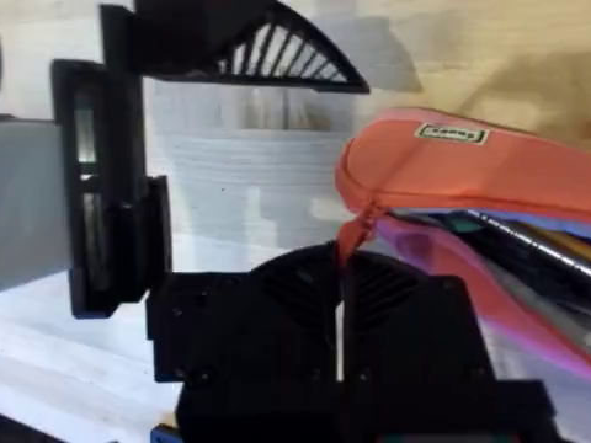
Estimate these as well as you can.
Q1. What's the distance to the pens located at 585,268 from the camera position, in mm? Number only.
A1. 213

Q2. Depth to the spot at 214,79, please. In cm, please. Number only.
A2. 19.4

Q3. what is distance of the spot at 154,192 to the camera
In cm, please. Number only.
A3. 20.0

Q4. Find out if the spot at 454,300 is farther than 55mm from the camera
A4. yes

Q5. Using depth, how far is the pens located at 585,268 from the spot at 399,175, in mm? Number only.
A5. 104

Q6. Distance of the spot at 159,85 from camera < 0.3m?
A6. no

